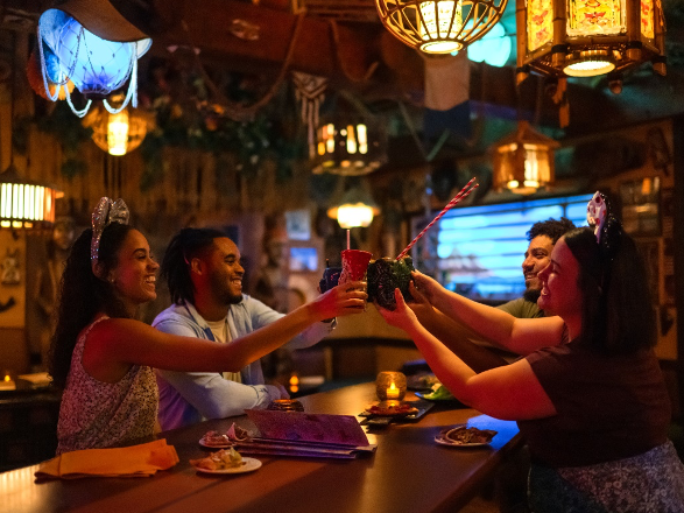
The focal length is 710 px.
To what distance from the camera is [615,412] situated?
201cm

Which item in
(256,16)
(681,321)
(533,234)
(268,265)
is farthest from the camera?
(268,265)

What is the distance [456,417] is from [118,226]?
151 cm

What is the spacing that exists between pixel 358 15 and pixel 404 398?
2.10 meters

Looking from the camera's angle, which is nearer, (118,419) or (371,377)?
(118,419)

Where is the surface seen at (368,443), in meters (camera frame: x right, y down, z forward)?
(0.08, 0.59, 2.25)

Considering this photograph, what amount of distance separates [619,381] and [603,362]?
0.07 metres

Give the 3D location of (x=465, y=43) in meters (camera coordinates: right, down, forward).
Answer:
(0.46, -0.79, 2.65)

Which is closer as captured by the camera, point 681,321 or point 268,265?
point 681,321

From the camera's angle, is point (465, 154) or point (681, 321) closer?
point (681, 321)

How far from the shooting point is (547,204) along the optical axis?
7.31 m

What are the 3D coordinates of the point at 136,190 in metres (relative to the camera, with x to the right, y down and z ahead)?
(-2.31, -0.74, 7.96)

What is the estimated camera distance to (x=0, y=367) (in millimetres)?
7214

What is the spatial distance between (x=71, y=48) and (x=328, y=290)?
1794mm

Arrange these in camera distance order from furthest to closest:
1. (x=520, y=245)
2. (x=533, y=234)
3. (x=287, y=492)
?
(x=520, y=245) > (x=533, y=234) > (x=287, y=492)

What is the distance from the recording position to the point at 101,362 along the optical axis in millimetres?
2297

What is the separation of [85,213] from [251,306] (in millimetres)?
4769

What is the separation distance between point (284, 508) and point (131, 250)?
4.05 feet

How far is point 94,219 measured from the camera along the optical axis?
2.56 meters

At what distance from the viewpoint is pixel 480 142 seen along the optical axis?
816 cm

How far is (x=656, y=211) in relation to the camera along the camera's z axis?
633 cm

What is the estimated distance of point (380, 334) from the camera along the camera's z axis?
9.58 metres

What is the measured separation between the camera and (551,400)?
6.65 ft
